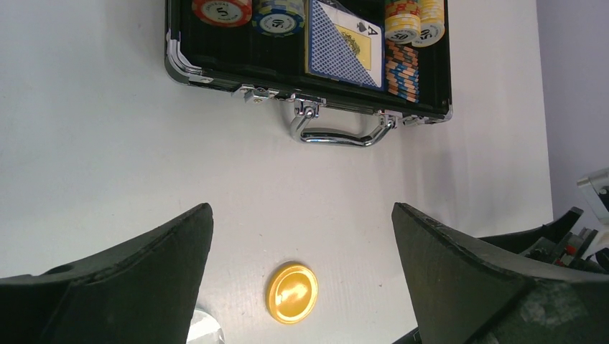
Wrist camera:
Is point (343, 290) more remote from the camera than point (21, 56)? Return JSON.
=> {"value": true}
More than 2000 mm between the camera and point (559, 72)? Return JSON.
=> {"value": false}
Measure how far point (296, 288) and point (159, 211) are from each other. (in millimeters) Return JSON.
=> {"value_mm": 131}
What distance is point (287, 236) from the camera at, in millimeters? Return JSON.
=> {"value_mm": 267}
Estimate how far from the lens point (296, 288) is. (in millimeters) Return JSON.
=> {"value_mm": 266}
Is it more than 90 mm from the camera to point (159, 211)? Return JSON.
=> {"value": true}
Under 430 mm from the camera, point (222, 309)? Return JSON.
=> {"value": true}
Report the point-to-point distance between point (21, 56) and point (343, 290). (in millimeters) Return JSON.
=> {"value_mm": 296}
